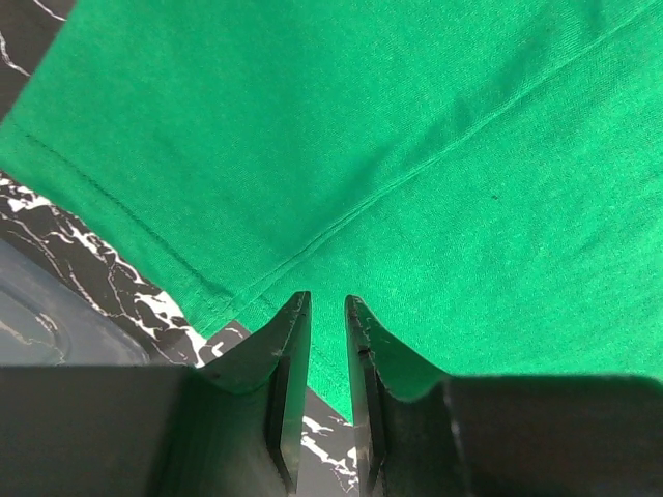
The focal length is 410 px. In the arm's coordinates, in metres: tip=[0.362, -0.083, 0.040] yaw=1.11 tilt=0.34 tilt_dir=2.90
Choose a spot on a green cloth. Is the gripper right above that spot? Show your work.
Green cloth: at (448, 161)
Spot straight below the gripper: (333, 263)
Gap right in the picture ~ 0.040 m
Gap up in the picture ~ 0.048 m
Picture right, in the arm's axes = (cos(yaw), sin(yaw)) = (cos(1.11), sin(1.11)) = (0.445, 0.896)
Picture up, in the arm's axes = (-sin(yaw), cos(yaw)) = (-0.896, 0.445)
Move = gap right * picture right + gap up * picture up = 0.040 * (0.445, 0.896) + 0.048 * (-0.896, 0.445) = (-0.025, 0.057) m
Goal = tip + move = (0.362, -0.083) + (-0.025, 0.057) = (0.337, -0.026) m
Length of the move = sqrt((-0.025)**2 + 0.057**2) = 0.062 m
Lined up (within 0.02 m)? 0.062 >= 0.02, so no
